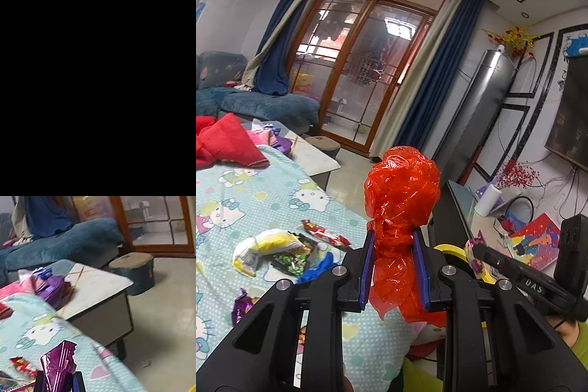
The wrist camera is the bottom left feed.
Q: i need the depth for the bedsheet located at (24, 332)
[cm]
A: About 46.1 cm.
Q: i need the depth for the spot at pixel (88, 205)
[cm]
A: About 260.7 cm.
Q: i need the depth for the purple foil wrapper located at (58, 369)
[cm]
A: About 11.6 cm.
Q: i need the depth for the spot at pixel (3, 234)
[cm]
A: About 282.4 cm.
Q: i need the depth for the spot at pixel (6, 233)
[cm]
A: About 285.7 cm.
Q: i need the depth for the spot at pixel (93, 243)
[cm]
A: About 202.6 cm.
